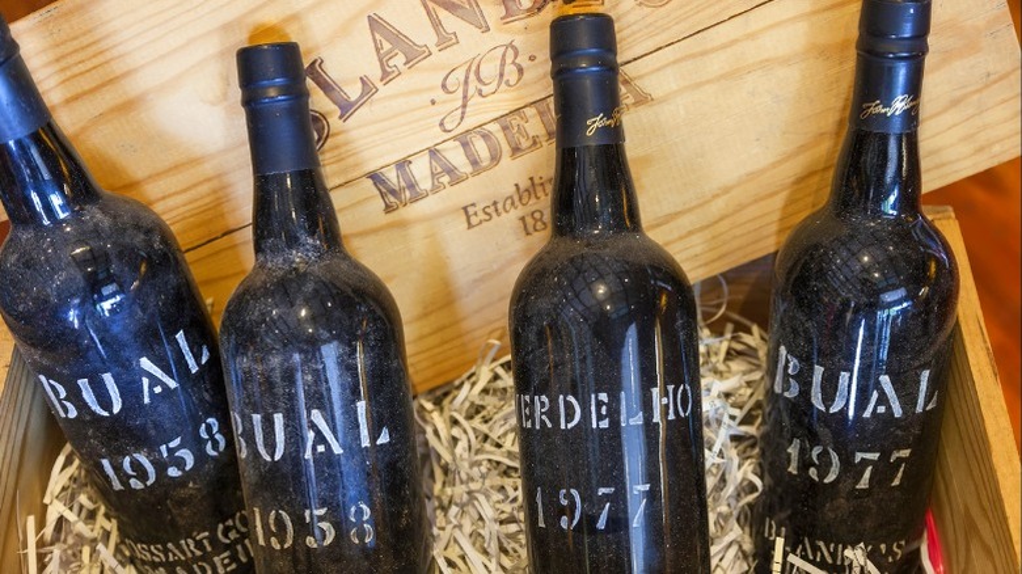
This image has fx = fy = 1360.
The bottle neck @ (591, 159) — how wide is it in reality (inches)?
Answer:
roughly 1.2 inches
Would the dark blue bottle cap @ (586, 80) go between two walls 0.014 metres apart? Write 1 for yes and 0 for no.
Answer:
0
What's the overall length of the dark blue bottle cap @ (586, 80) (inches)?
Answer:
roughly 2.2 inches
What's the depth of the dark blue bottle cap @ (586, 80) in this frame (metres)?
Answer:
roughly 0.584 metres
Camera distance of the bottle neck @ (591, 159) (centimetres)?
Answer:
roughly 59.9 centimetres
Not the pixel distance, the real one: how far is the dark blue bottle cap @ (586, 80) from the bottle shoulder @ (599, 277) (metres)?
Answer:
roughly 0.085 metres
